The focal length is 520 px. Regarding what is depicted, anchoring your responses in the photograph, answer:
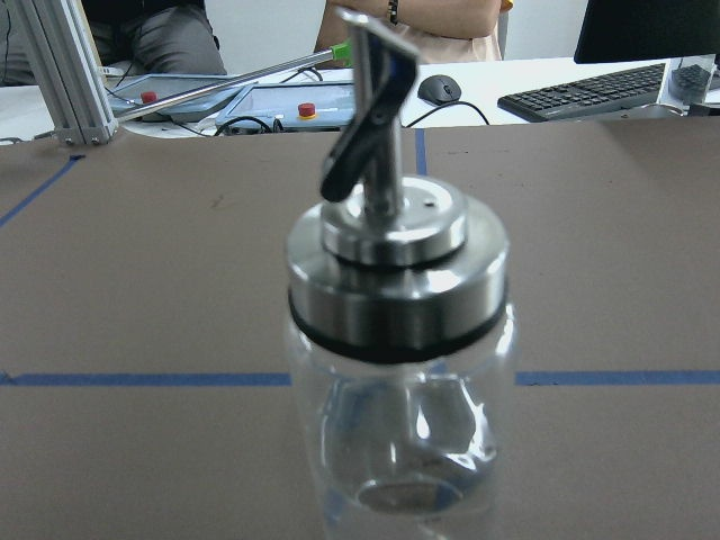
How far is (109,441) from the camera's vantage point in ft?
0.904

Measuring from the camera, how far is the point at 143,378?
31.3 cm

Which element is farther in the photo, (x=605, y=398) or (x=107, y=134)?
(x=107, y=134)

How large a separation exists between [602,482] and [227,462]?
180 millimetres

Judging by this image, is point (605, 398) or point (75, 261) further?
point (75, 261)

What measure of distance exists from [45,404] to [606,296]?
0.357m

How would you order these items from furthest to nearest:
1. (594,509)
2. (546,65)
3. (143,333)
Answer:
(546,65) > (143,333) > (594,509)

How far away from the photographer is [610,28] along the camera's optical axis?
65.7 cm

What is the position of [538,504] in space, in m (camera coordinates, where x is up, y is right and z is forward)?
(-0.107, 0.080, 0.235)

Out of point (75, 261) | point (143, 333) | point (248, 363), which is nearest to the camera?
point (248, 363)

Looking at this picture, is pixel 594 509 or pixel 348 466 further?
pixel 594 509

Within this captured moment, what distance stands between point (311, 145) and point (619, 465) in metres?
0.460

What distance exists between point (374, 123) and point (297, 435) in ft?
0.673

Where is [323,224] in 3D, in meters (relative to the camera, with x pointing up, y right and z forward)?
(0.010, -0.009, 0.123)

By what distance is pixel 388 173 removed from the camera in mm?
116

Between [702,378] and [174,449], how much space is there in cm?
28.9

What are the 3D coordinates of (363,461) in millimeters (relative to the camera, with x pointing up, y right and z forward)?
(-62, 1, 166)

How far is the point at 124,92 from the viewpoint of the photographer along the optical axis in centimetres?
107.9

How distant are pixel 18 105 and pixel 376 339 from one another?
137.4 cm

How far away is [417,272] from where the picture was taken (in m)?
0.116

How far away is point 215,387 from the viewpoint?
303mm

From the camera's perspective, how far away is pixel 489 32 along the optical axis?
133.9 cm

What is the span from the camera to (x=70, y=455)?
0.270 meters
